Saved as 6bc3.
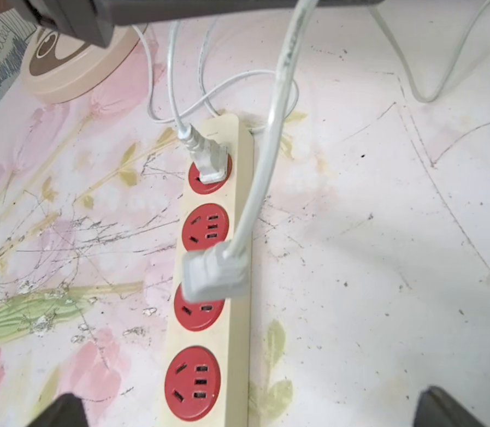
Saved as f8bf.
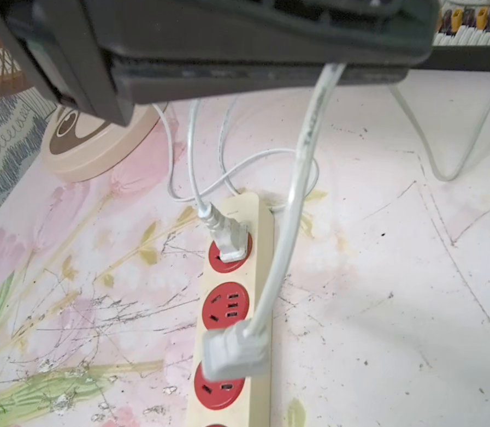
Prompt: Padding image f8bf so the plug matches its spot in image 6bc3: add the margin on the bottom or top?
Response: bottom

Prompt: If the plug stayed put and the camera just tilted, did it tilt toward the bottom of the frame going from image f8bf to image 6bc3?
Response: yes

